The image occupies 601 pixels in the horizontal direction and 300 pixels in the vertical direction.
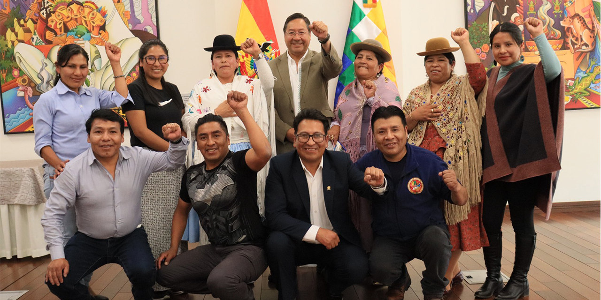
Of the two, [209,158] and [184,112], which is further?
[184,112]

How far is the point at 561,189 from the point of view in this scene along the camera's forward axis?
15.9ft

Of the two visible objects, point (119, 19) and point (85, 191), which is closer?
point (85, 191)

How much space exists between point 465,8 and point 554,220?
2301mm

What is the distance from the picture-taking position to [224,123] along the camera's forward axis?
237cm

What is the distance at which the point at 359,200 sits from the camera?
2539 millimetres

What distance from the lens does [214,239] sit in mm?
2387

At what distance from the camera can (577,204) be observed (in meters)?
4.84

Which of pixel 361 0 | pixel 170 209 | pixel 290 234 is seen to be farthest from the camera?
pixel 361 0

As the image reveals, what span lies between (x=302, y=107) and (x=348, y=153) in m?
0.43

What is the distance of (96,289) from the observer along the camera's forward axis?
293 cm

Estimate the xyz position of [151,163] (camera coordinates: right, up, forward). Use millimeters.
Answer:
(-816, -76, 2484)

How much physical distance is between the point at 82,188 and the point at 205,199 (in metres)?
0.62

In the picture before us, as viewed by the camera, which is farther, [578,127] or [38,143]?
[578,127]

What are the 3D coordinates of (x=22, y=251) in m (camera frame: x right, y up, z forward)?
(-2.26, -0.82, 3.67)

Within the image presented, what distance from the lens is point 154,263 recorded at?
2346mm

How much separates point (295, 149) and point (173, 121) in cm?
79

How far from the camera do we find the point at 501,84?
99.7 inches

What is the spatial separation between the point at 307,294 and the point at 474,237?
1045mm

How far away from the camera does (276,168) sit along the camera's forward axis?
2424mm

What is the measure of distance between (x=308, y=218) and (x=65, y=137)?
4.70 feet

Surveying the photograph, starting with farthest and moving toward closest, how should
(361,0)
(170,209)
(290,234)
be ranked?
(361,0)
(170,209)
(290,234)

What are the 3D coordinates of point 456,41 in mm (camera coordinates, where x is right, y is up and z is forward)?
(889, 618, 2586)
